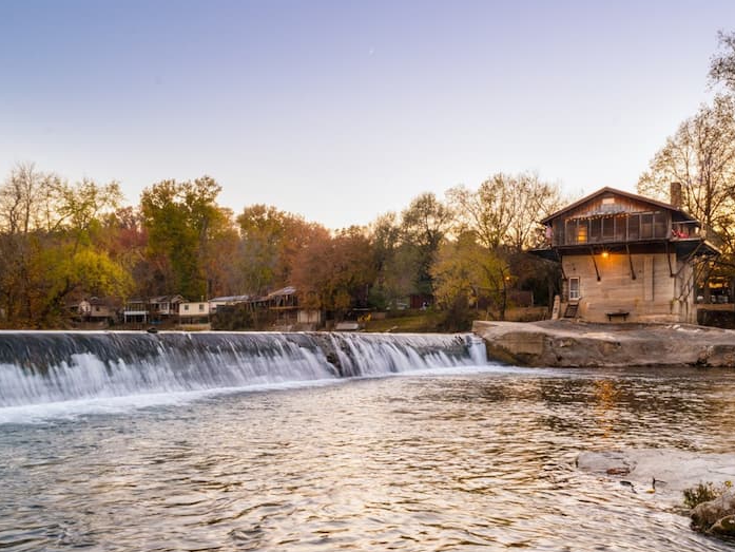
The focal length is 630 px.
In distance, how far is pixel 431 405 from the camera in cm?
1364

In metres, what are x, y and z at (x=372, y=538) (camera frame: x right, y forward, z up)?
(0.04, 4.65, -2.02)

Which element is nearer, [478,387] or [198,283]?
[478,387]

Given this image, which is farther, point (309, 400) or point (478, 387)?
point (478, 387)

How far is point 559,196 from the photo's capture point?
54.7 m

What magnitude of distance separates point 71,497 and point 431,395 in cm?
1094

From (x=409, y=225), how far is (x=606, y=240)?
3249cm

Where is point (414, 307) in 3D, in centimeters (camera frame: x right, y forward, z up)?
(542, 7041, -370)

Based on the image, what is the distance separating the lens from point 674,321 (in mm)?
34977

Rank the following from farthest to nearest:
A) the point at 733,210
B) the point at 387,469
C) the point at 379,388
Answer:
1. the point at 733,210
2. the point at 379,388
3. the point at 387,469

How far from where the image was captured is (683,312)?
36.5m

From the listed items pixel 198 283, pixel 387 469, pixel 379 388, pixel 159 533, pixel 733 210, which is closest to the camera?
pixel 159 533

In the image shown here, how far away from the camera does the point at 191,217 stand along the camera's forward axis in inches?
3086

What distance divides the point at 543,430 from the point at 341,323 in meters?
54.7

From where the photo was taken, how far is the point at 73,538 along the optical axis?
472 centimetres

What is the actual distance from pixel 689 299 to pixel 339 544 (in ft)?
127

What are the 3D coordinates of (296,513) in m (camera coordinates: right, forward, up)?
(-0.61, 5.34, -2.08)

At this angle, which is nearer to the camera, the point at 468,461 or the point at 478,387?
the point at 468,461

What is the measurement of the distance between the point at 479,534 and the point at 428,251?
200 feet

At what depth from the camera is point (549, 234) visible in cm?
4036

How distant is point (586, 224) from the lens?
3842 cm

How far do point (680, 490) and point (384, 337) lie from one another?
2079 centimetres

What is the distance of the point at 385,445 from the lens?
875cm
